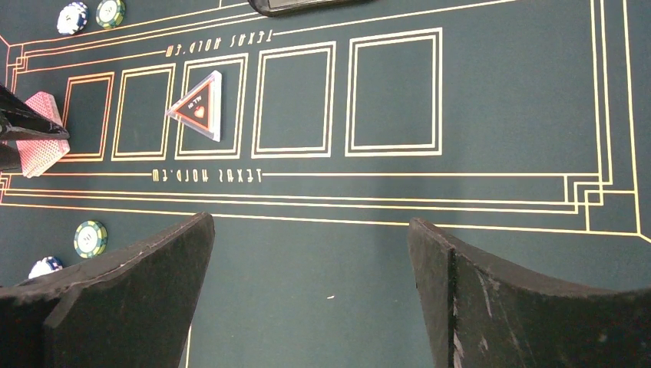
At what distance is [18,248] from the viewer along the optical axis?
15.85 inches

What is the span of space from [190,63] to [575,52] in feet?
1.14

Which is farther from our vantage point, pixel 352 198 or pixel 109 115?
pixel 109 115

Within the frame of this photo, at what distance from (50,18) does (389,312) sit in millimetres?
558

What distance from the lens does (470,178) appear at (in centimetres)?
24.9

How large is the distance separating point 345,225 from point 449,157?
0.326 feet

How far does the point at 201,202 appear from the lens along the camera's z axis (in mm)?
325

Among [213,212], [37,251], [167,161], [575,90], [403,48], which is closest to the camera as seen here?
[575,90]

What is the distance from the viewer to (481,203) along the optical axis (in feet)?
0.80

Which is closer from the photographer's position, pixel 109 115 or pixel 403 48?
pixel 403 48

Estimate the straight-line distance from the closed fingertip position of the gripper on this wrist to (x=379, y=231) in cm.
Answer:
13.0

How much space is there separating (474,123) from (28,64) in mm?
562

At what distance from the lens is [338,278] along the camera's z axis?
272 mm

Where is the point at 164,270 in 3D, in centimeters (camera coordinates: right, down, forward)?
(-5.0, 2.8, 10.4)

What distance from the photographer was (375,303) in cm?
26.0

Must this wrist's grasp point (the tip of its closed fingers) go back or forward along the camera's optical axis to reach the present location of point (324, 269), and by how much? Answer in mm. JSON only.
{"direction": "forward", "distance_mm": 128}

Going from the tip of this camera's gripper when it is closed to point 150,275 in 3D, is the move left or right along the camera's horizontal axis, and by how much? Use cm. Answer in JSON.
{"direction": "left", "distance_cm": 4.4}

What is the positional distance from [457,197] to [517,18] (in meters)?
0.15

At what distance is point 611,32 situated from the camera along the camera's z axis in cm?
23.2

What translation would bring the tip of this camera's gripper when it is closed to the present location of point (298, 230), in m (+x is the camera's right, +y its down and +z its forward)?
(-0.015, 0.024, 0.140)

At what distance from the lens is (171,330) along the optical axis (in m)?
0.11

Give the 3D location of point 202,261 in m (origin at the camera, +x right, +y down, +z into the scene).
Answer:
(-0.050, 0.033, 0.136)

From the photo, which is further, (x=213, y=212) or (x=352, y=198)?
(x=213, y=212)

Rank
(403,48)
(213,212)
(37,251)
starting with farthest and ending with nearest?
(37,251) > (213,212) > (403,48)

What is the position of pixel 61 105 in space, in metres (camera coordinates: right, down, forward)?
(-0.328, -0.097, 0.411)

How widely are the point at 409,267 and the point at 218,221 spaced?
0.591 ft

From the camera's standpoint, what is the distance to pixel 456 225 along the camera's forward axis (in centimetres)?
24.9
